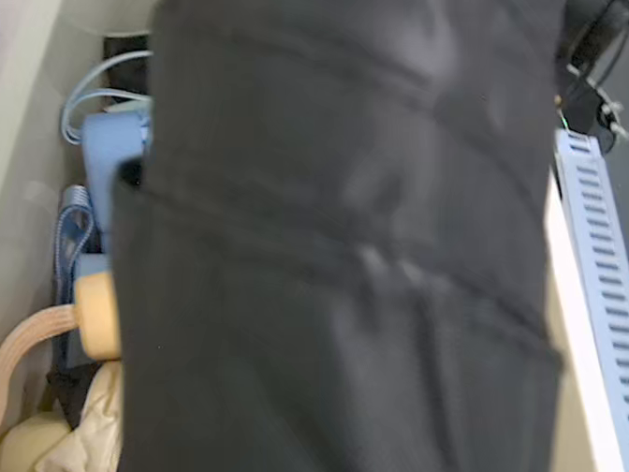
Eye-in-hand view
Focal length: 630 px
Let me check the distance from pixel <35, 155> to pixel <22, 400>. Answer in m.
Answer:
About 0.080 m.
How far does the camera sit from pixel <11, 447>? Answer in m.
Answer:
Its depth is about 0.213 m.
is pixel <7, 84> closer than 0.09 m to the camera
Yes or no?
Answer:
no
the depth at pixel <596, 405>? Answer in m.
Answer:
Pixel <596, 405> sits about 0.212 m away.
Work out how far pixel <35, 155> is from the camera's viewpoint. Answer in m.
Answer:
Estimated at 0.238 m.
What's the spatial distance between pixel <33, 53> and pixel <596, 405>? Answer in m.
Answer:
~0.229 m
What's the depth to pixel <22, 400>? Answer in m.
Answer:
Its depth is about 0.228 m.
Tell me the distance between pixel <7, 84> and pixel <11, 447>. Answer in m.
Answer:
roughly 0.112 m
